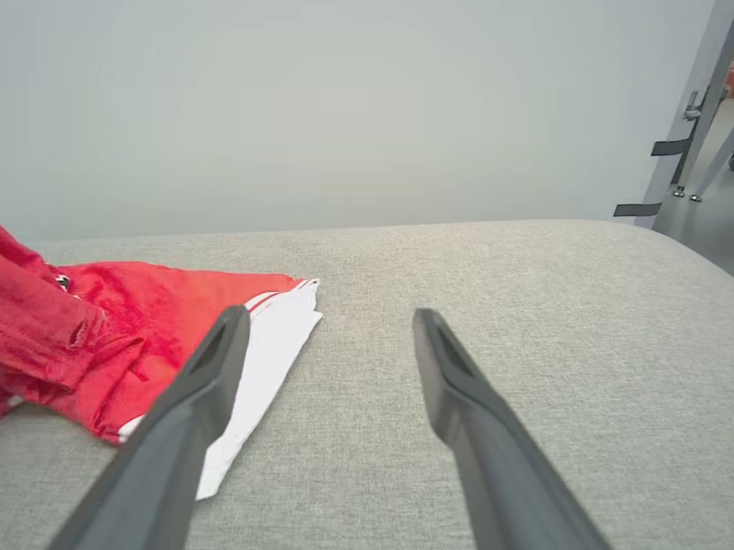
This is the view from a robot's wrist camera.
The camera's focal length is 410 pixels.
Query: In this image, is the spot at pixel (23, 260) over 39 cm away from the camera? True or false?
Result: False.
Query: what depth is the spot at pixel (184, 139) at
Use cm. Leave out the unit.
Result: 57.7
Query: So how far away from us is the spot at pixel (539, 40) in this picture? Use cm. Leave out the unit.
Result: 52.9
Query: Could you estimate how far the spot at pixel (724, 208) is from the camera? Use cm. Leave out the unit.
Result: 147.2
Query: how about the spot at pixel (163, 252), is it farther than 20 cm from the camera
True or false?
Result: True.
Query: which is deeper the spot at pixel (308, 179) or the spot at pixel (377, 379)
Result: spot at pixel (308, 179)
